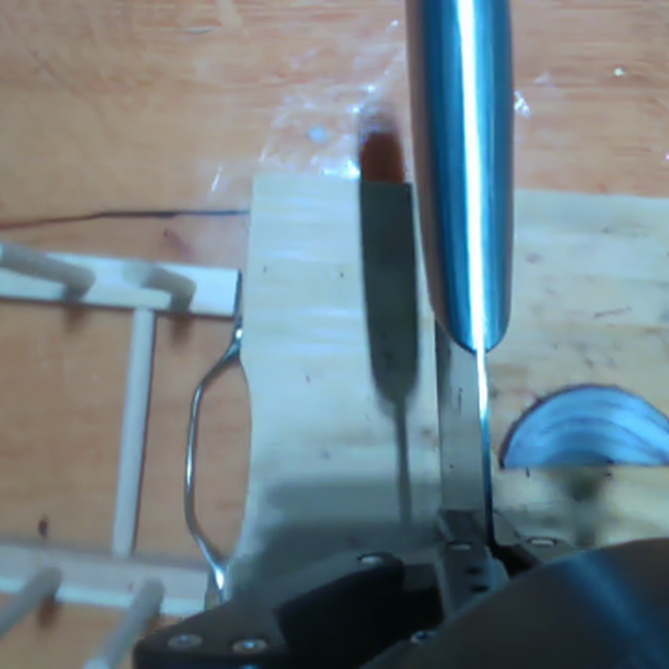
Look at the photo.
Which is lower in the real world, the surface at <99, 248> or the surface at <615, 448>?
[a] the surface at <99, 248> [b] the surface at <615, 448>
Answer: [a]
